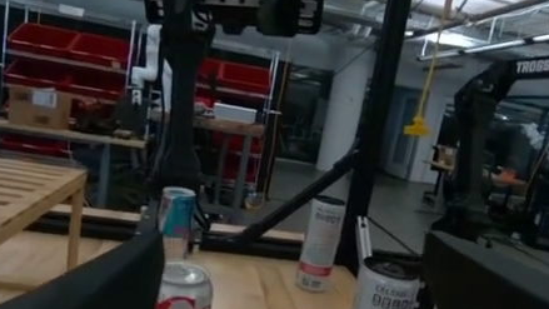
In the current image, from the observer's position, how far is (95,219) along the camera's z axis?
78.8 cm

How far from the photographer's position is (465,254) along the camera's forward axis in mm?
90

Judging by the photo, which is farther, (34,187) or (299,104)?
(299,104)

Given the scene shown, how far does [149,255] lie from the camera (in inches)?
3.61

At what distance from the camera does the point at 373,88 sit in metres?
0.789

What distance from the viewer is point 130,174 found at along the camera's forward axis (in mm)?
3630

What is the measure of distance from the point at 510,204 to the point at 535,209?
22.5cm

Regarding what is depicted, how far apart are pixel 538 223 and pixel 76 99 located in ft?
14.520

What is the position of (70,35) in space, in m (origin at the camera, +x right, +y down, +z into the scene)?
(-2.029, -1.179, 4.050)

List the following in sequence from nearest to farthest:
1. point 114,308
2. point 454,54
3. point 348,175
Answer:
1. point 114,308
2. point 348,175
3. point 454,54

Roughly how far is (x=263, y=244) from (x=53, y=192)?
474 mm

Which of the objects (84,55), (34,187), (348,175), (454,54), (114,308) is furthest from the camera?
(454,54)

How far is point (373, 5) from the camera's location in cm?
514.2

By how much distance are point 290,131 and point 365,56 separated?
138.4 centimetres

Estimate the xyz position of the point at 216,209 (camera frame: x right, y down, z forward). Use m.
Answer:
(-0.490, 0.471, 3.419)

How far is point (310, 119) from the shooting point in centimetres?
530.2

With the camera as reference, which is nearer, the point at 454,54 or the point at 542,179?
the point at 542,179

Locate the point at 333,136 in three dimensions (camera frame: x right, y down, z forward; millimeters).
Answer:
(754, -218, 5268)

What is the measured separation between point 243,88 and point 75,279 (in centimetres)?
446.4

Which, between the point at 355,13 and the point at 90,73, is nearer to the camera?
the point at 90,73

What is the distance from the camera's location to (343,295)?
675mm

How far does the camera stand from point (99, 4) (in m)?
4.737

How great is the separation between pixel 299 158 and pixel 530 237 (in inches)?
106.56
